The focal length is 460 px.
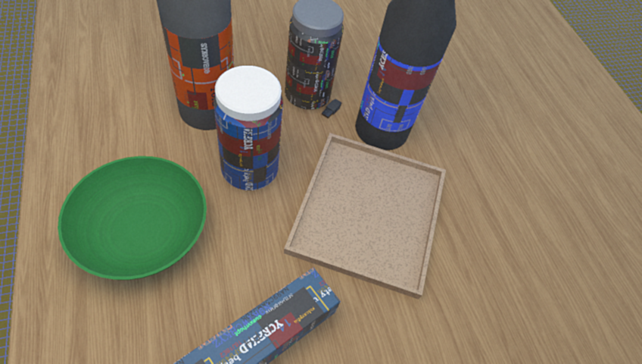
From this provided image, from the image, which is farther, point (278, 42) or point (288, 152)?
point (278, 42)

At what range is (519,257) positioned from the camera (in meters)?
0.560

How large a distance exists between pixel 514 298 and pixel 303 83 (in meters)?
0.365

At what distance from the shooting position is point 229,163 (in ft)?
1.718

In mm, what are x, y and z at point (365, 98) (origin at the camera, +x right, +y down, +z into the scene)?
(56, -105, 585)

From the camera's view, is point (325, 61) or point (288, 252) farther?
point (325, 61)

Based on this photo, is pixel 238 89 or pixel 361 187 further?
pixel 361 187

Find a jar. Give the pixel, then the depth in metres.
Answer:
(248, 126), 0.461 metres

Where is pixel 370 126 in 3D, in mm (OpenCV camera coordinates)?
(64, -72, 599)

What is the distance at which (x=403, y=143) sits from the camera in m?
0.631

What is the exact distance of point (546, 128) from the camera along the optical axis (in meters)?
0.685

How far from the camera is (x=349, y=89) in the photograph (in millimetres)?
680

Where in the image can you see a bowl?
(132, 218)

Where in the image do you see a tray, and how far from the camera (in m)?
(369, 215), 0.563 m

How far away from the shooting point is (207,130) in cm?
60.8

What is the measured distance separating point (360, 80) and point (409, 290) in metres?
0.331

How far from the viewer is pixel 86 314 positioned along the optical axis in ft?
1.525

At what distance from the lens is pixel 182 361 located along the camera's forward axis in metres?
0.416

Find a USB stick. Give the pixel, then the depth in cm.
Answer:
(331, 108), 64.3 cm

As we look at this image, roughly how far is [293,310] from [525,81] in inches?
21.04

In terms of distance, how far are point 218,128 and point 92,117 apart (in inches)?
8.57
